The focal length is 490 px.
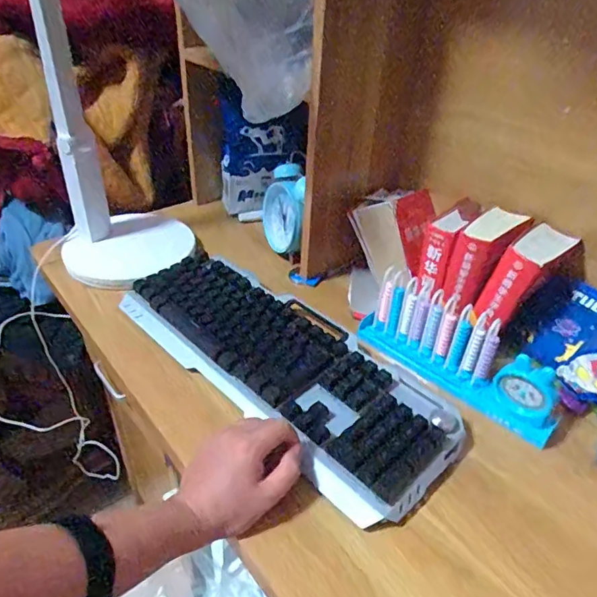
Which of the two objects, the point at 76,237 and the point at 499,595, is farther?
the point at 76,237

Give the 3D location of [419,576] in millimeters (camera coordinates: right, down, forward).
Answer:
(97, 223, 395)

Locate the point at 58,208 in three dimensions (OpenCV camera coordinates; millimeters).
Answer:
(-489, -183, 995)

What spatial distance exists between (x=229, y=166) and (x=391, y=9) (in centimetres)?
37.4

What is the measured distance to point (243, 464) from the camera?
419 millimetres

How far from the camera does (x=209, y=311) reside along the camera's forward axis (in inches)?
24.26

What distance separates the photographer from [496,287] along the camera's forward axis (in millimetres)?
550

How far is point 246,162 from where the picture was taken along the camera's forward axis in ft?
2.764

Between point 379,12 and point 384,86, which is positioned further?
point 384,86

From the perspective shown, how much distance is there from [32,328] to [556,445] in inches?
32.72

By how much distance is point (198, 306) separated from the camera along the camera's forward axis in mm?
625

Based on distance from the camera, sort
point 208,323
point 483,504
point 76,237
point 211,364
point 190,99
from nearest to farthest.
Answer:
point 483,504 < point 211,364 < point 208,323 < point 76,237 < point 190,99

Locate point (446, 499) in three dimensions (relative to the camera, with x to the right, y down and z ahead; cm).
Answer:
(13.4, 18.1, 44.5)

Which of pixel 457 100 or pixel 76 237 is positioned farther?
pixel 76 237

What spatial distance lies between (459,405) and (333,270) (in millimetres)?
289

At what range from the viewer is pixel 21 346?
88.5 cm

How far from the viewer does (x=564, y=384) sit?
21.61 inches

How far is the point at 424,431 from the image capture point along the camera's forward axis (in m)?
0.477

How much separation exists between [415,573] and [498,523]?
0.091 meters

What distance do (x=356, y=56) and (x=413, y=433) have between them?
0.425 m

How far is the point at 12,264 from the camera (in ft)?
2.757

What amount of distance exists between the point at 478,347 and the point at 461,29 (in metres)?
0.369

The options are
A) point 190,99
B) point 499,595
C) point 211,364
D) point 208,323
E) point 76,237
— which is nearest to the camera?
point 499,595
